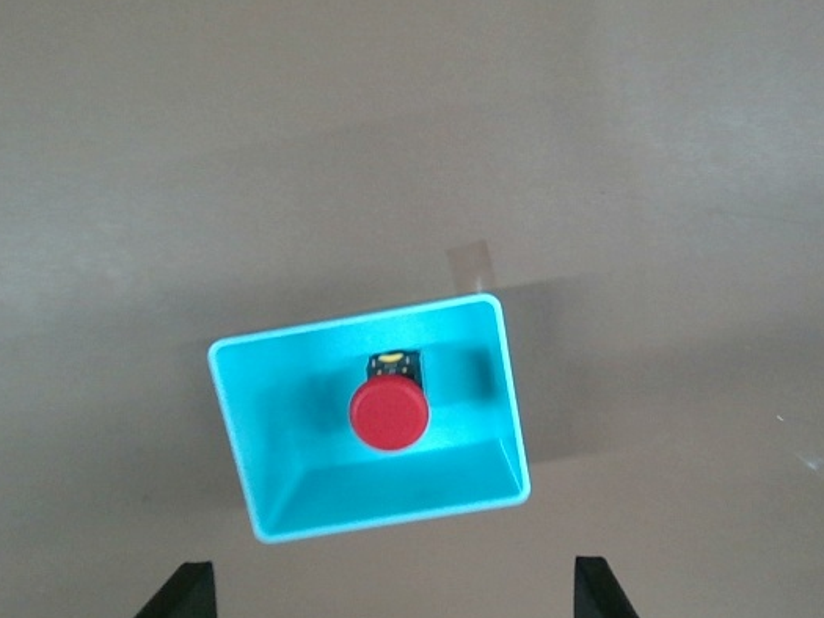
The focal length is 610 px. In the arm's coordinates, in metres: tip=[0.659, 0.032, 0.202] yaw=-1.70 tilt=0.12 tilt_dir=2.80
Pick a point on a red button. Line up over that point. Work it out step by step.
Red button: pixel (388, 414)
Spot straight below the gripper: (421, 418)
Error right in the picture ~ -0.016 m
Error up in the picture ~ 0.002 m
Picture right, in the arm's axes = (cos(yaw), sin(yaw)) = (cos(-1.70), sin(-1.70)) = (-0.129, -0.992)
Picture up, in the arm's axes = (-sin(yaw), cos(yaw)) = (0.992, -0.129)
Move = error right * picture right + error up * picture up = -0.016 * (-0.129, -0.992) + 0.002 * (0.992, -0.129) = (0.004, 0.016) m
Target = tip + move = (0.659, 0.032) + (0.004, 0.016) = (0.663, 0.048) m
Length of the move = sqrt(0.004**2 + 0.016**2) = 0.016 m
Lined up before the move (within 0.02 m)? 0.016 < 0.02, so yes
